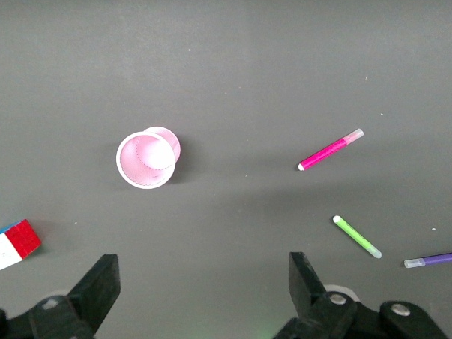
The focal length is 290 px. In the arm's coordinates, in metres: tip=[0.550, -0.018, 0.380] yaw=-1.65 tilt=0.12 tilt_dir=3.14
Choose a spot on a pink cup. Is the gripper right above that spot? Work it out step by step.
Pink cup: at (148, 159)
Going straight down, the gripper lands at: (216, 153)
Error right in the image: about -0.125 m
Error up in the image: about -0.006 m
Image right, in the arm's axes = (cos(yaw), sin(yaw)) = (cos(-1.65), sin(-1.65)) = (-0.079, -0.997)
Image up, in the arm's axes = (-sin(yaw), cos(yaw)) = (0.997, -0.079)
Move = error right * image right + error up * image up = -0.125 * (-0.079, -0.997) + (-0.006) * (0.997, -0.079) = (0.004, 0.125) m
Goal = tip + move = (0.550, -0.018) + (0.004, 0.125) = (0.554, 0.107) m
Length of the move = sqrt(0.004^2 + 0.125^2) = 0.125 m
Lined up (within 0.02 m)? 0.125 >= 0.02, so no
